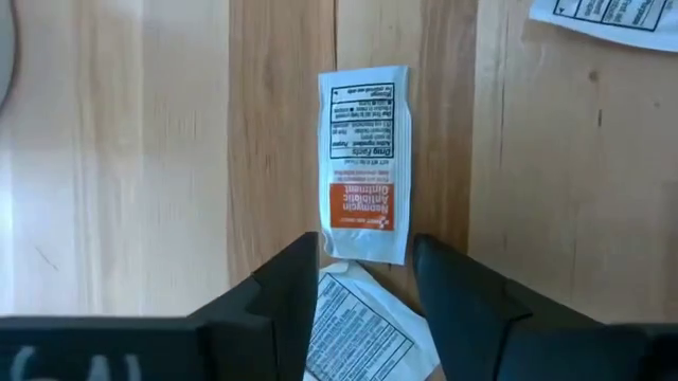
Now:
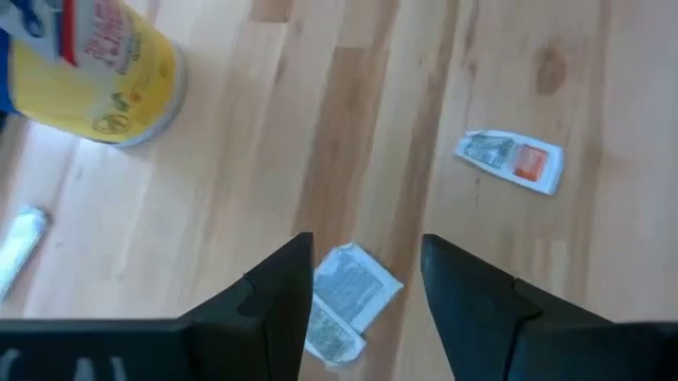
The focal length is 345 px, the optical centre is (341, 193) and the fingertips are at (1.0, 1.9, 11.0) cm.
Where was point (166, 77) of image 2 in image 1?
out of view
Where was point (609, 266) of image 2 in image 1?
out of view
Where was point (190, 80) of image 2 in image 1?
[20, 8]
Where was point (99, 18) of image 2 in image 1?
out of view
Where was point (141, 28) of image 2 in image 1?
out of view
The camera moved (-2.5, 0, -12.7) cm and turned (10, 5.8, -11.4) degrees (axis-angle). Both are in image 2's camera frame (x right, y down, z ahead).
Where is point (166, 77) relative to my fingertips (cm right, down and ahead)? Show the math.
Match in image 1: out of view, so can't triangulate
Depth by eye ≈ 26.9 cm
Right of the camera ≈ -13.8 cm
Down from the camera ≈ -9.2 cm
From the fingertips = (right, down, depth) - fingertips = (-13.8, -9.2, 26.9) - (1.0, 1.9, 11.0) = (-14.8, -11.1, 15.9) cm
If I closed now, would that point be between the fingertips? no
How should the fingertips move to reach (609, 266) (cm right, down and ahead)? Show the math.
Match in image 1: out of view, so can't triangulate
Depth by eye ≈ 19.8 cm
Right of the camera ≈ 15.7 cm
Down from the camera ≈ 4.2 cm
From the fingertips = (right, down, depth) - fingertips = (15.7, 4.2, 19.8) - (1.0, 1.9, 11.0) = (14.7, 2.3, 8.8) cm
If I closed now, would that point be between the fingertips? no
